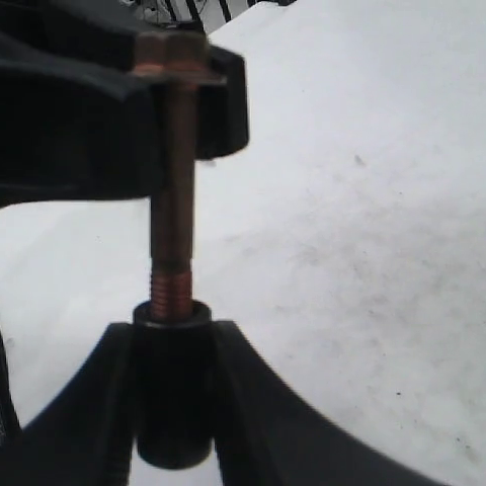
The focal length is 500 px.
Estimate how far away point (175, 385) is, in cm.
10.4
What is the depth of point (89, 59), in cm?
14.7
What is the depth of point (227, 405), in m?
0.093
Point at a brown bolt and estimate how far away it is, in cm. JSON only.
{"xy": [171, 58], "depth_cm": 9.7}
